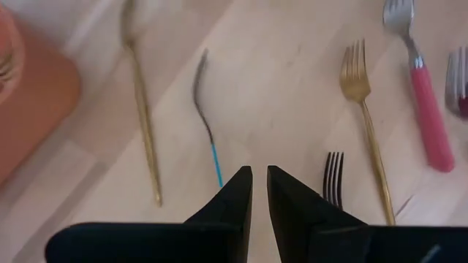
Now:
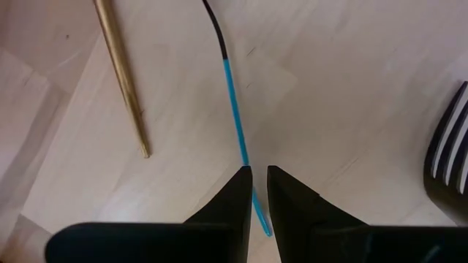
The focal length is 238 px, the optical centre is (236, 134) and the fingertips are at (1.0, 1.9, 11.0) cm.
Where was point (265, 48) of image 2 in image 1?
[234, 137]
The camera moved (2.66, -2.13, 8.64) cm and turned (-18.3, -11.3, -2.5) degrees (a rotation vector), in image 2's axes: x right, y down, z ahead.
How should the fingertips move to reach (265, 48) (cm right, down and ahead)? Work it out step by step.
In image 1: (234, 137)
Lens distortion: small, but the shift is too small to rely on once the turn is undone
Estimated depth ≈ 11.2 cm
Right of the camera = (x − centre x) × depth / focal length = (265 − 236) × 11.2 / 238 = 1.4 cm
Down from the camera = (y − centre y) × depth / focal length = (48 − 134) × 11.2 / 238 = -4.0 cm
Offset = (right, down, depth) − fingertips = (1.4, -4.0, 11.2) − (1.0, 1.9, 11.0) = (0.4, -5.9, 0.2) cm
Between the fingers? no
